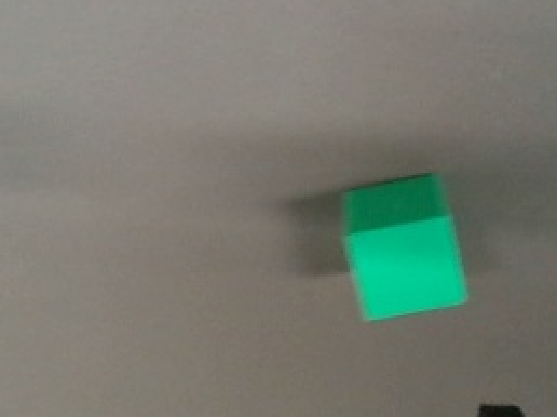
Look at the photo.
Width-wise, the green cube at column 404, row 247 comes in at 1.4 inches.
From the lens, the green cube at column 404, row 247 is about 10.6 inches away.
